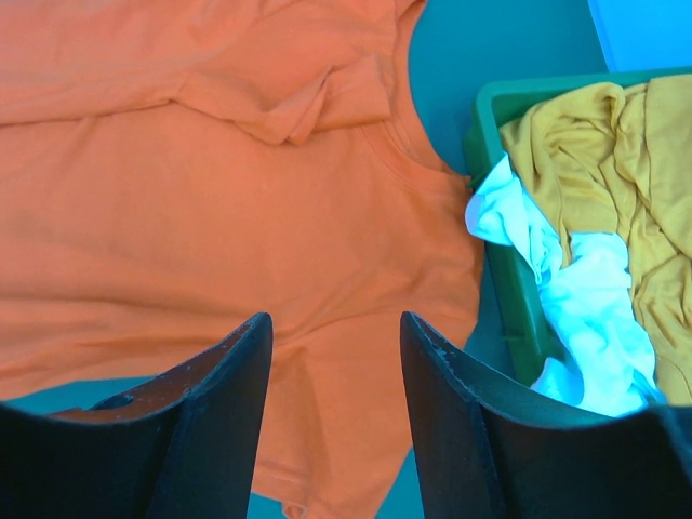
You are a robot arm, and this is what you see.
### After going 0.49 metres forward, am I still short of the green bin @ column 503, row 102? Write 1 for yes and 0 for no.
0

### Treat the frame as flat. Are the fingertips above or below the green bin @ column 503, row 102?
Below.

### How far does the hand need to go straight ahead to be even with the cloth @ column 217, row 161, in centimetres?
About 18.9 centimetres.

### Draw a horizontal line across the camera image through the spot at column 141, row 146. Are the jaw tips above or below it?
Below.

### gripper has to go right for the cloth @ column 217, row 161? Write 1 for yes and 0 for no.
0

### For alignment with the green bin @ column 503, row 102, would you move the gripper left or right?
Right.

